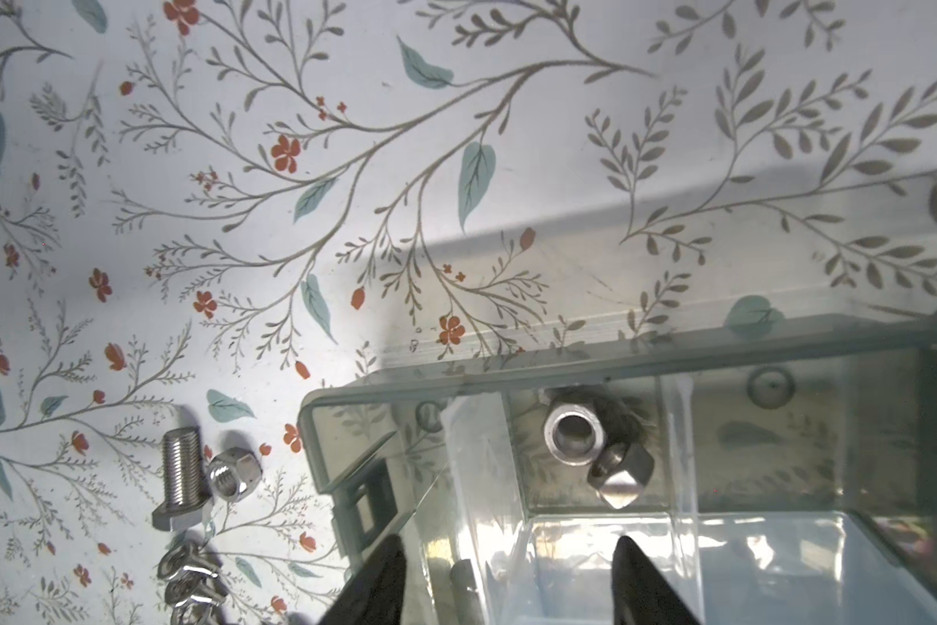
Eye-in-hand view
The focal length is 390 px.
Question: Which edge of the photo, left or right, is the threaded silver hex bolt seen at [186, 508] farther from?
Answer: Right.

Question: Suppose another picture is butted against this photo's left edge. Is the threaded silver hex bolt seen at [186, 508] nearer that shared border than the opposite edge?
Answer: Yes.

